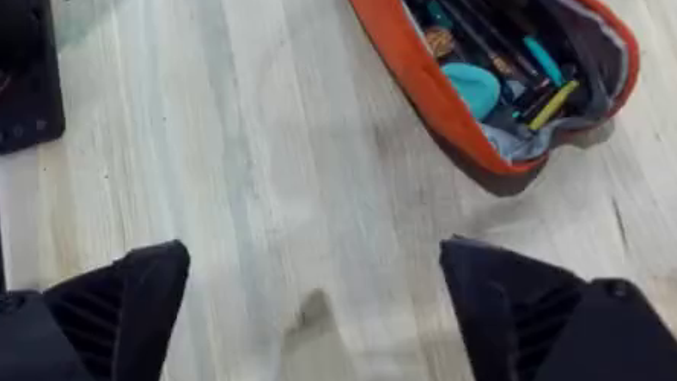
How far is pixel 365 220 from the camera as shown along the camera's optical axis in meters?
0.384

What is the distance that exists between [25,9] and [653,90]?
1.512 ft

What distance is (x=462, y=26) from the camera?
1.168ft

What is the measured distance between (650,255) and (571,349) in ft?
0.882

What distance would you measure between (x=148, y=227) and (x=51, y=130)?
0.116 m

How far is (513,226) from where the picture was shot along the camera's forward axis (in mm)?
365

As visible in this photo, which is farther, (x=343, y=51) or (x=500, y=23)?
(x=343, y=51)

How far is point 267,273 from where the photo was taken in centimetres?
39.2

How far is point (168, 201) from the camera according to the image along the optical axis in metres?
0.416

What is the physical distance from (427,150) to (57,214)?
0.292 metres

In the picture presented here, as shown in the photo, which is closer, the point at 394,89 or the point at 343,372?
the point at 343,372

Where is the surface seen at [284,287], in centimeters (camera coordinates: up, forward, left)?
(-6.8, 38.8, 3.8)

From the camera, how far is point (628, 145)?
1.181 ft

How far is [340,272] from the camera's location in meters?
0.382

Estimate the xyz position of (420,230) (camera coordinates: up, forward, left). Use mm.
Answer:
(-27, 376, -54)

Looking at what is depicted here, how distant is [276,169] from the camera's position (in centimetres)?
40.3

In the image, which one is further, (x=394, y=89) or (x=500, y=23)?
(x=394, y=89)

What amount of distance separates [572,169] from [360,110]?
0.144 m

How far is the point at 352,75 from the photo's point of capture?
0.403 metres

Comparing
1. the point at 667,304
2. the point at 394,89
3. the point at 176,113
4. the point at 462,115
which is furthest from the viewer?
the point at 176,113

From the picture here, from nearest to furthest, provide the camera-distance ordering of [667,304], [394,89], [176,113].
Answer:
[667,304], [394,89], [176,113]

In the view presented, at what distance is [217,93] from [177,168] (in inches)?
2.53

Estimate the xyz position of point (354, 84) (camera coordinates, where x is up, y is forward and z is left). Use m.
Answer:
(0.075, 0.402, -0.011)
